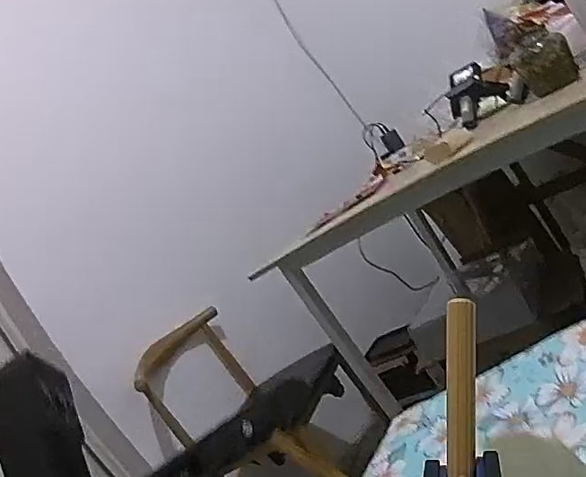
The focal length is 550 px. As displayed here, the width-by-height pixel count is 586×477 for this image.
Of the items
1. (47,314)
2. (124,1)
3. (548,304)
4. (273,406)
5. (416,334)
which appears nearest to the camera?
(273,406)

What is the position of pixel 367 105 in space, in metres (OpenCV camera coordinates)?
(0.313, -0.608, 2.467)

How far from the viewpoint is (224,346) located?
5.551ft

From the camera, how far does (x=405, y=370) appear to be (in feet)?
5.782

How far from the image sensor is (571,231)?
123.1 cm

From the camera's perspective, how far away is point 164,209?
1.772m

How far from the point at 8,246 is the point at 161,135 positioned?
2.198 ft

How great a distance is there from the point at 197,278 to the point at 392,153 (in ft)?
2.334

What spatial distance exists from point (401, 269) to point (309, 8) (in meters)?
1.280

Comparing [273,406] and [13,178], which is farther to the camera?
[13,178]

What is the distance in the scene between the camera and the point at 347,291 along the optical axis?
7.010ft

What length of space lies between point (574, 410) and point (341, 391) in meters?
1.138

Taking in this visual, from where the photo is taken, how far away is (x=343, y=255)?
7.251 feet

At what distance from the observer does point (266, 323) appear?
183.7 cm

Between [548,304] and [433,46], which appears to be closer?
[548,304]

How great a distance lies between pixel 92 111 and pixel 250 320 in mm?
882

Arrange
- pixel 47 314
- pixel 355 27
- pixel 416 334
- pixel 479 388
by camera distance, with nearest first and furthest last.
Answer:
1. pixel 479 388
2. pixel 416 334
3. pixel 47 314
4. pixel 355 27

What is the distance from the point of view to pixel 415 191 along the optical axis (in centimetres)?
93.6

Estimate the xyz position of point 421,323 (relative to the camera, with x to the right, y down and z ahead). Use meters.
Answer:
(0.298, 0.198, 1.250)

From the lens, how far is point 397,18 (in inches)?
86.03

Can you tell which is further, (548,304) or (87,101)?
(87,101)

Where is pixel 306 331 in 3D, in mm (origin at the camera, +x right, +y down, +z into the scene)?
(45, 321, 1927)

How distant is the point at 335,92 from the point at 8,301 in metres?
1.692
